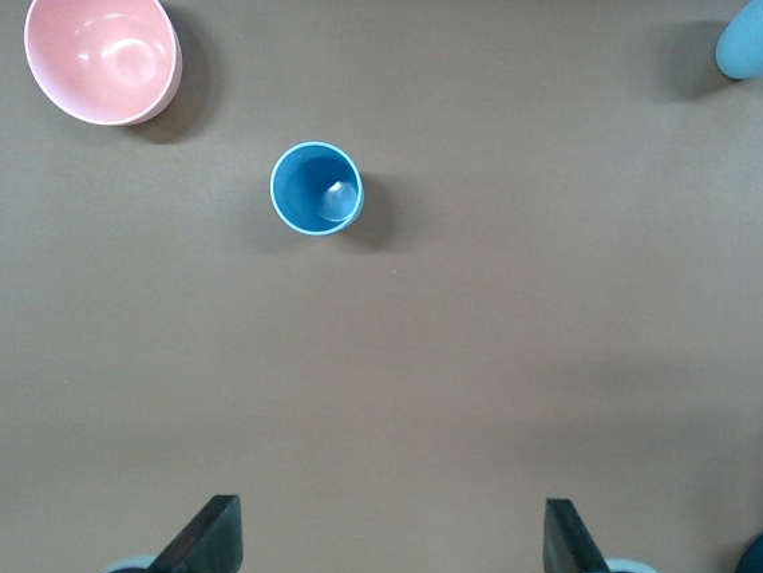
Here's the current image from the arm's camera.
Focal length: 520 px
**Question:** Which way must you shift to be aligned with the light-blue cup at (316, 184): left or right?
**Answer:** left

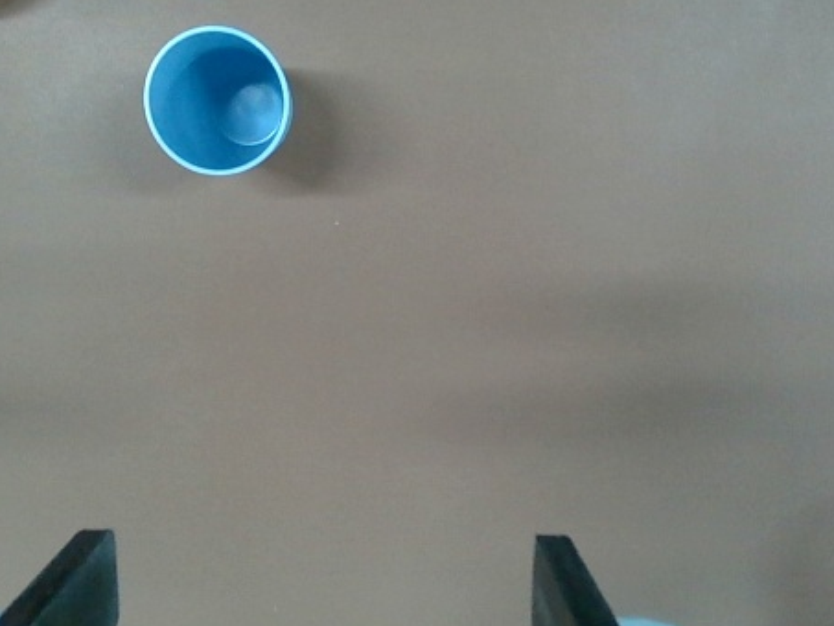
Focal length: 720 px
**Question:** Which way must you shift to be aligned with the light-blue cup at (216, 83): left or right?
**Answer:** left

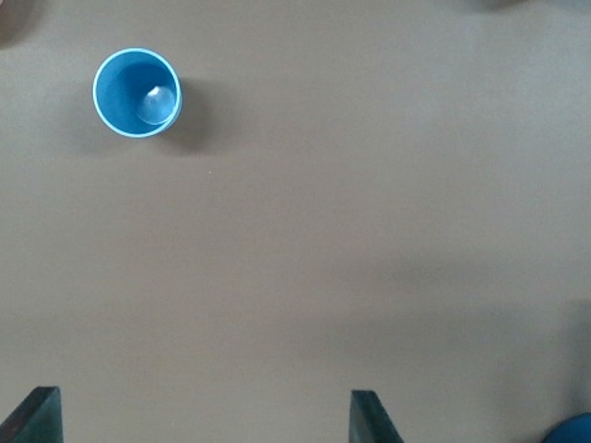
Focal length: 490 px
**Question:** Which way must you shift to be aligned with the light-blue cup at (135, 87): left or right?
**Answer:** left

